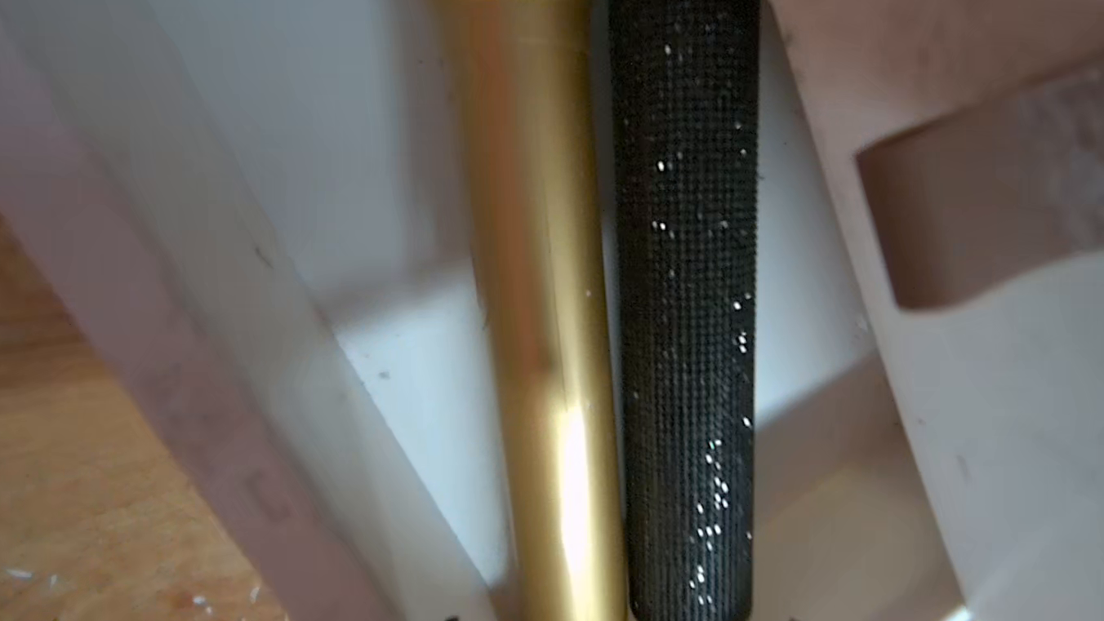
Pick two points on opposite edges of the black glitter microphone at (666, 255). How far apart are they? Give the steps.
Physical size: about 3.8 cm
Endpoints: (616, 257), (757, 253)
Apparent size = sqrt((757 - 616)^2 + (257 - 253)^2) = 141 px
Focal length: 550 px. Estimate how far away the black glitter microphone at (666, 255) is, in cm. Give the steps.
Distance = focal length * physical size / apparent size = 550 * 3.8 / 141 = 14.8 cm
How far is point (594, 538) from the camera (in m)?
0.150
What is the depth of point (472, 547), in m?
0.182
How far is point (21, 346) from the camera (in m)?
0.139
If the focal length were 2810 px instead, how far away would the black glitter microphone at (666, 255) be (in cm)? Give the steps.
Distance = focal length * physical size / apparent size = 2810 * 3.8 / 141 = 75.7 cm
